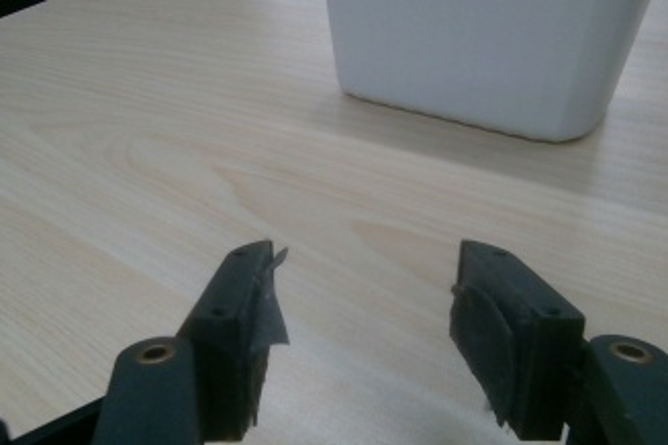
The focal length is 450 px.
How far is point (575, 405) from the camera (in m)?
0.07
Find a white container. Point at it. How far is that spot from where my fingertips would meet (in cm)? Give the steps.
Where the fingertips would meet: at (361, 270), depth ≈ 11.2 cm
White container: at (503, 66), depth ≈ 19.4 cm
Forward = object depth − fingertip depth = 19.4 − 11.2 = 8.2 cm
Right of the fingertips ≈ 6.9 cm
Down from the fingertips ≈ -8.5 cm
Straight-line distance = √(forward² + right² + down²) = √(8.2² + 6.9² + (-8.5)²) = 13.7 cm
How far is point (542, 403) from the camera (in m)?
0.07
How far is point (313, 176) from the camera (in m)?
0.21
